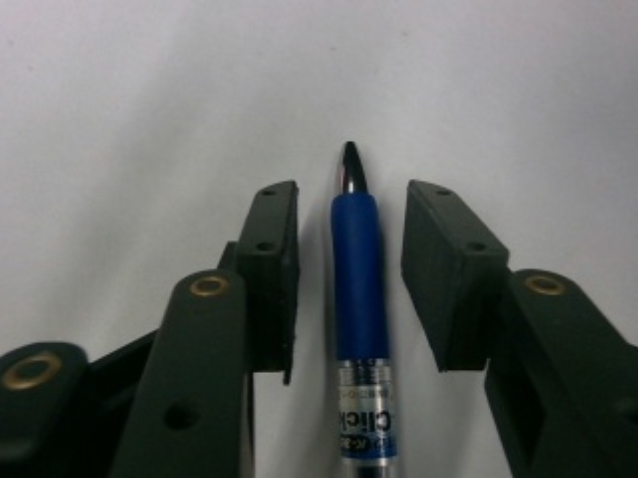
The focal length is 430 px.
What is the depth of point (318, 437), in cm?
9.5
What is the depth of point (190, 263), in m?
0.107
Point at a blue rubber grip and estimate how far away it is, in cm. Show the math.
Pixel: (359, 291)
Edges: (355, 193), (363, 356)
Span in pixels = √((363 − 355)² + (356 − 193)²) = 163 px
True span ≈ 3.8 cm
Distance from the camera = focal length × true span ÷ span in pixels = 430 × 3.8 ÷ 163 = 10.0 cm
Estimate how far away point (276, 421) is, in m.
0.096
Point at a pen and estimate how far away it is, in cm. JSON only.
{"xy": [365, 391], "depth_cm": 8.9}
